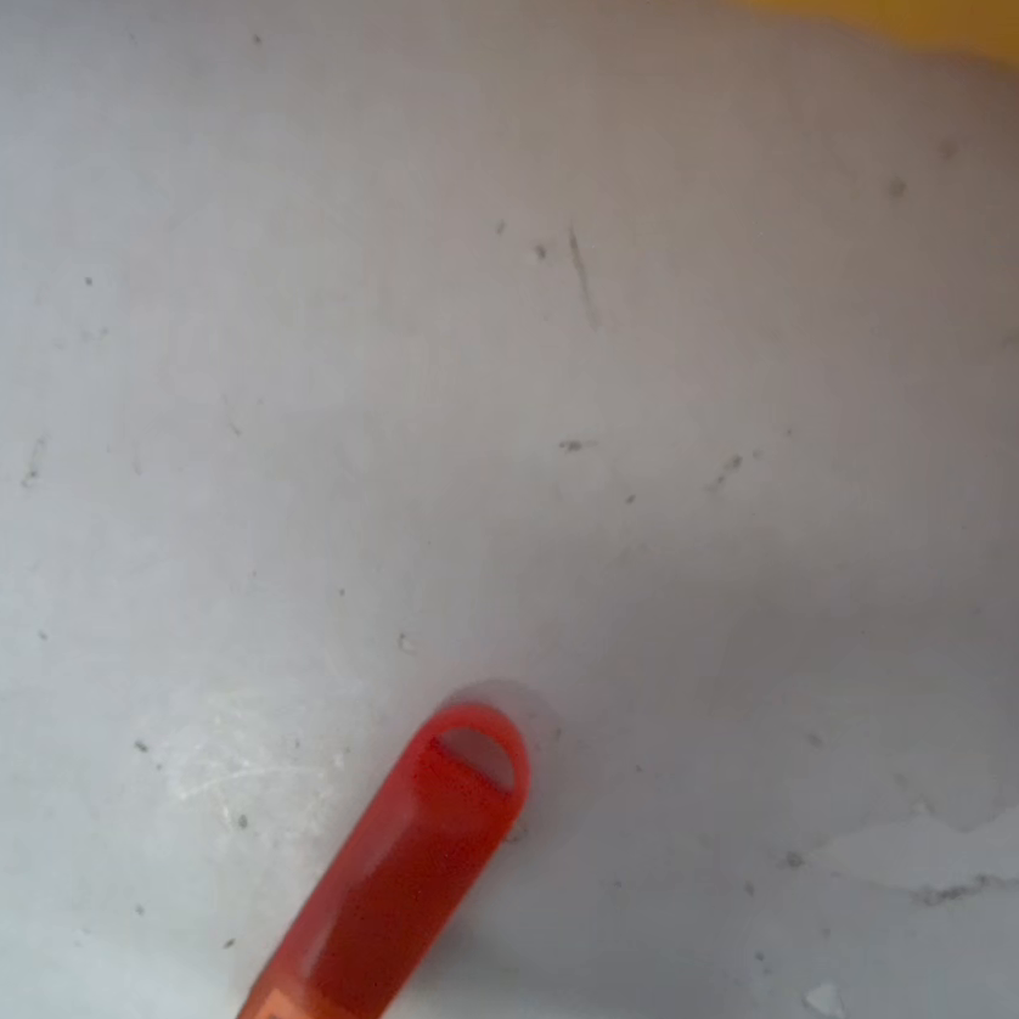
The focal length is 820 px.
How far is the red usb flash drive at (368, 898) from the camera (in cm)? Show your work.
Physical size ≈ 1.7 cm
Edges: (326, 870), (433, 943)
Size in pixels = √((433 - 326)² + (943 - 870)²) = 130 px
Distance from the camera = focal length · physical size / size in pixels = 820 · 1.7 / 130 = 10.7 cm
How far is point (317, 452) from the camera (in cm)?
11.2
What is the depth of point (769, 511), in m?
0.104
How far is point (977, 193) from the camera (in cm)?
9.6
